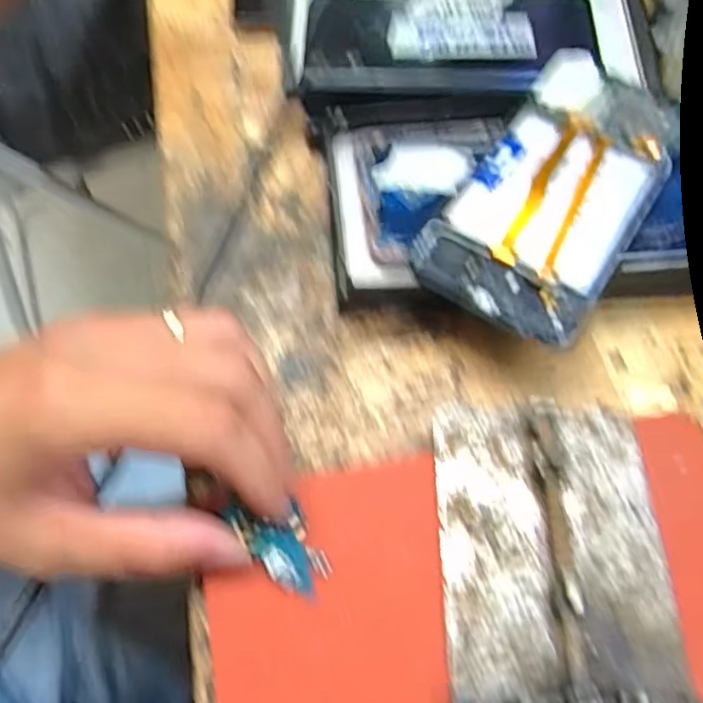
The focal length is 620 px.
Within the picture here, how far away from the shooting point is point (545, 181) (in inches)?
10.50

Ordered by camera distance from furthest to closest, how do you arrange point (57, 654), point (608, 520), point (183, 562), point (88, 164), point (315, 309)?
point (88, 164), point (57, 654), point (315, 309), point (608, 520), point (183, 562)

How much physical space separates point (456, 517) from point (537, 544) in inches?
1.20

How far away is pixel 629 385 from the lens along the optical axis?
10.51 inches

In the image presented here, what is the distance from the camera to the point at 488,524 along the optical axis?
0.232m

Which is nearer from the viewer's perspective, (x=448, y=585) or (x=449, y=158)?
(x=448, y=585)

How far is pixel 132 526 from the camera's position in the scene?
208 mm

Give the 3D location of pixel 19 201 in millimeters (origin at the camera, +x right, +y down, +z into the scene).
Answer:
(-391, -177, 735)

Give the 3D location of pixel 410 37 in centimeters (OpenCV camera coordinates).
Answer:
(3.1, -16.2, 32.3)

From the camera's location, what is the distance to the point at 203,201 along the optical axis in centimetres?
32.0

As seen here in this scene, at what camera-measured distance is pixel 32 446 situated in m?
0.182

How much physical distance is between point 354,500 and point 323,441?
0.030 metres

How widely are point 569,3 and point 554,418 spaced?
0.235 metres

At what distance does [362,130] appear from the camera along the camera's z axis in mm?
298

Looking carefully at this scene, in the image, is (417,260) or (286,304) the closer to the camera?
(417,260)

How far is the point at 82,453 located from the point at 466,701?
0.145m

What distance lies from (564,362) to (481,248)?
65mm

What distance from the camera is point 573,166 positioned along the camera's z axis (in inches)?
10.65

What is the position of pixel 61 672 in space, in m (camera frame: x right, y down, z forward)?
(-0.150, 0.167, 0.324)

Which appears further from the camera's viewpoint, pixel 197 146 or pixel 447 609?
pixel 197 146

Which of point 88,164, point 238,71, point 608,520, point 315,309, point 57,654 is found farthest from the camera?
point 88,164

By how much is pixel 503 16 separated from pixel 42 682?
420mm

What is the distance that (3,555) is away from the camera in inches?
7.80
